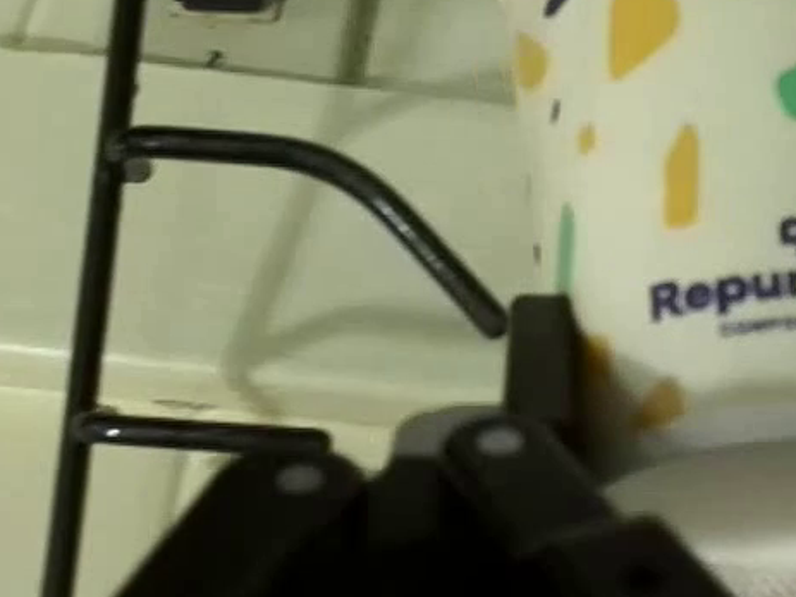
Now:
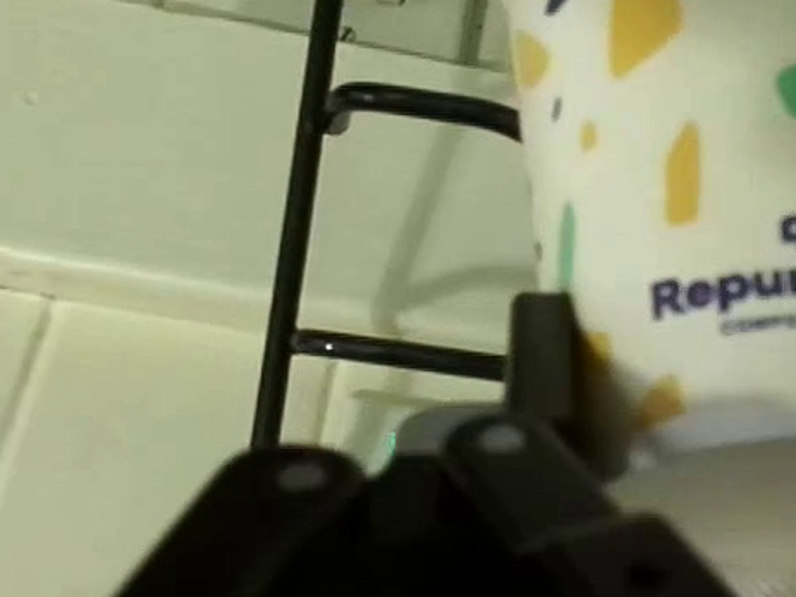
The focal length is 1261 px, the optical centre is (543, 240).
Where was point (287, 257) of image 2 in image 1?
[86, 330]
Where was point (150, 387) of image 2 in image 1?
out of view
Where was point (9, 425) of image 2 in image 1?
out of view
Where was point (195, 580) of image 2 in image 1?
on the gripper
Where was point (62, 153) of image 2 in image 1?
out of view
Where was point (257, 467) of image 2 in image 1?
on the gripper
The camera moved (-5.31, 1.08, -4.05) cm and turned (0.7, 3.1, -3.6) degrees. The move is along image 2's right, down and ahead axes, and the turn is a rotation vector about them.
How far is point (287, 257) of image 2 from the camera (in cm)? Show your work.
In image 1: (86, 330)
Lens distortion: small
Without the rotation = (86, 330) rotated by (-0.7, -3.1, 3.6) degrees = (1, 316)
Shift in x = 1 - 287 = -286 px
Pixels from centre = 1 - 543 = -542 px
Depth = (focal length × move right - pixels from centre × move ahead) / shift = (1261 × (-5.31) - (-542) × (-4.05)) / (-286) = (-6695.91 - 2195.1) / (-286) = -8891.01 / (-286) = 31.1 cm
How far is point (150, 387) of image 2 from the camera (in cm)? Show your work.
In image 1: out of view, so can't triangulate
Depth ≈ 35.6 cm
